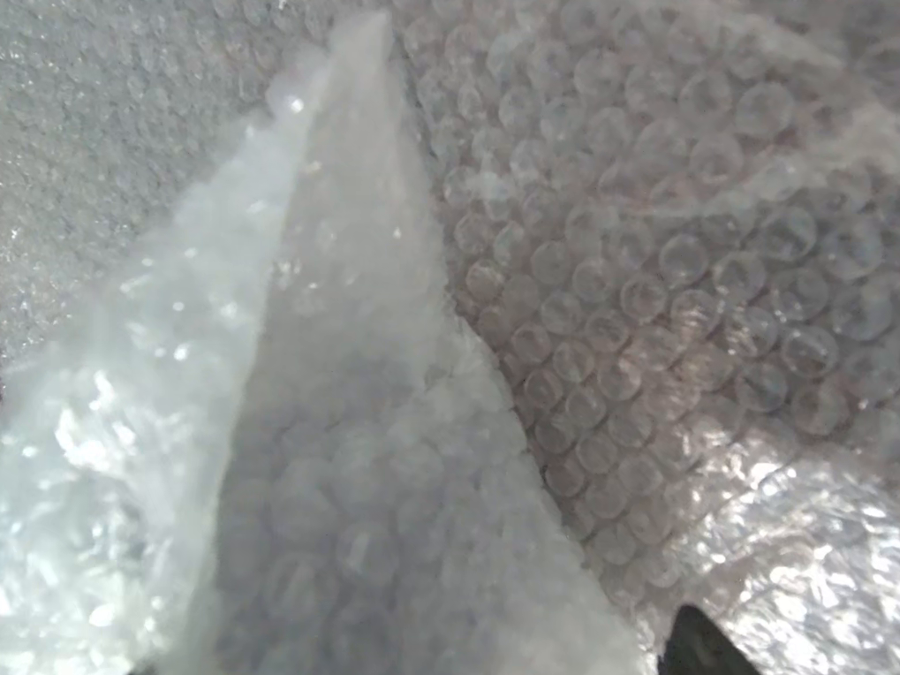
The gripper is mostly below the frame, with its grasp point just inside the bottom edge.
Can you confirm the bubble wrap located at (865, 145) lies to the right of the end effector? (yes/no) yes
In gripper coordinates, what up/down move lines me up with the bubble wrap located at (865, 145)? 6.4 cm up
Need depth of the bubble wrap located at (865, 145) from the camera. approx. 10.4 cm
